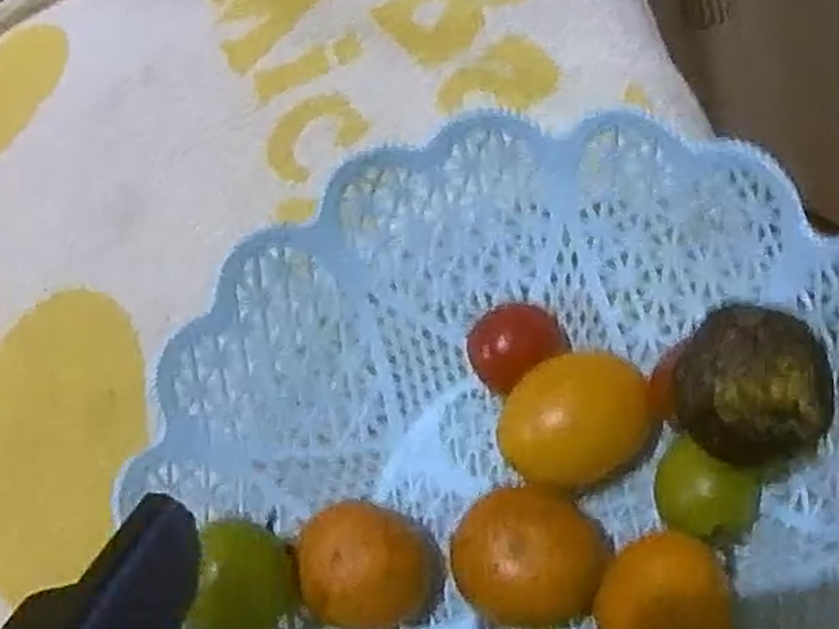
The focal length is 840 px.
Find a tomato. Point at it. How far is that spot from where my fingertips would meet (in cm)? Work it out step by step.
Where the fingertips would meet: pixel (531, 496), depth ~ 12.9 cm
Tomato: pixel (507, 338), depth ~ 23.8 cm
Forward = object depth - fingertip depth = 23.8 - 12.9 = 10.9 cm
Right of the fingertips ~ -0.6 cm
Down from the fingertips ~ -1.6 cm
Distance = sqrt(forward**2 + right**2 + down**2) = sqrt(10.9**2 + (-0.6)**2 + (-1.6)**2) = 11.0 cm
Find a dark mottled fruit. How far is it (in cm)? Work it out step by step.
Pixel: (749, 387)
Edges: (754, 306), (754, 466)
Apparent span = 466 - 306 = 160 px
Real span ~ 3.8 cm
Depth = focal length * real span / apparent span = 840 * 3.8 / 160 = 19.9 cm
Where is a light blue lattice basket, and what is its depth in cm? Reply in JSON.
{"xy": [327, 382], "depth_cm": 25.5}
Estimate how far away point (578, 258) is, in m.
0.25
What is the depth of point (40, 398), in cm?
33.1
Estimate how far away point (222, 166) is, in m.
0.35
